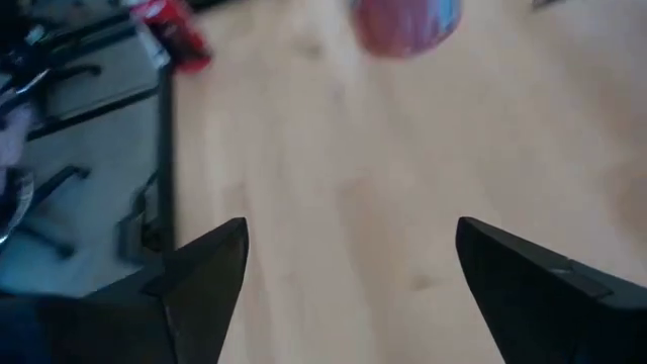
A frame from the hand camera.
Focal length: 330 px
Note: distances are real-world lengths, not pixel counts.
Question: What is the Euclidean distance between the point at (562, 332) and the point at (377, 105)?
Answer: 0.358 meters

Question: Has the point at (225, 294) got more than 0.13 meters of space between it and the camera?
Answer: no

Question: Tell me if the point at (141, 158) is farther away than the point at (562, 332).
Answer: yes

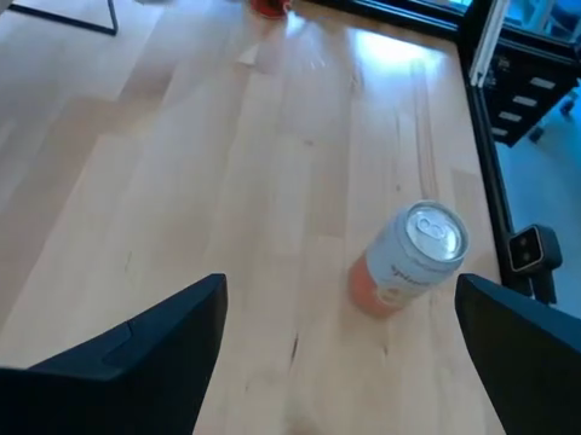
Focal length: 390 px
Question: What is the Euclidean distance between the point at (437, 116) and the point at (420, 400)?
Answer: 0.391 meters

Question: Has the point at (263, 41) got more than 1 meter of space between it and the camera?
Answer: no

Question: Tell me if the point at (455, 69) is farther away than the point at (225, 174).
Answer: yes

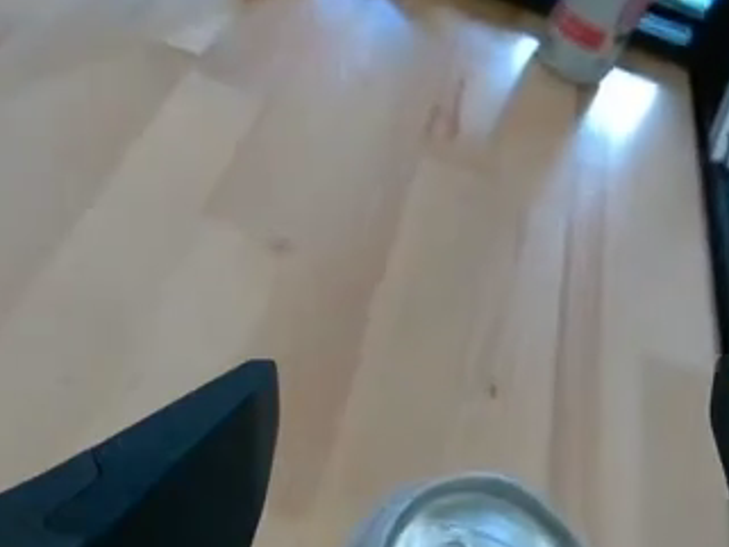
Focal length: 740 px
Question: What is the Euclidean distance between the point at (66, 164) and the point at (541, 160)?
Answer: 0.270 meters

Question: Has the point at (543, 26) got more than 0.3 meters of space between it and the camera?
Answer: yes

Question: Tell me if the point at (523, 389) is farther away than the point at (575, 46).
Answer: no

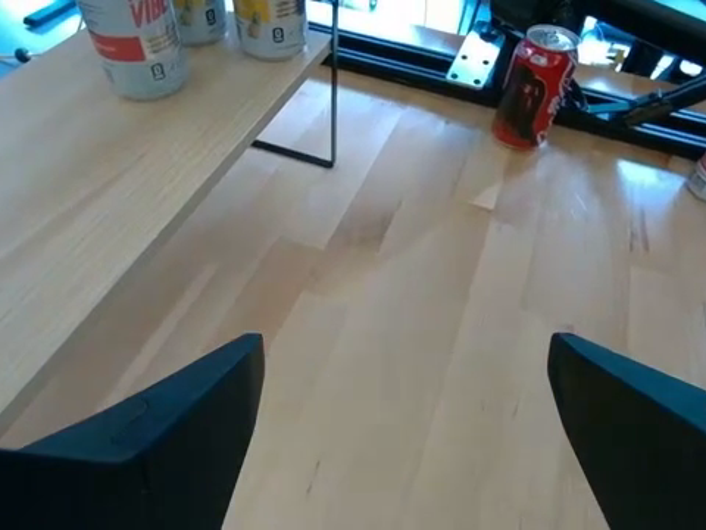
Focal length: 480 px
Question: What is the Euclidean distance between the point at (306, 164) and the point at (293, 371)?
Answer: 0.252 meters

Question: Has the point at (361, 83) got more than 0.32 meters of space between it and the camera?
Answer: yes

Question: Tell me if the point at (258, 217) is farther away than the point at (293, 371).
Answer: yes

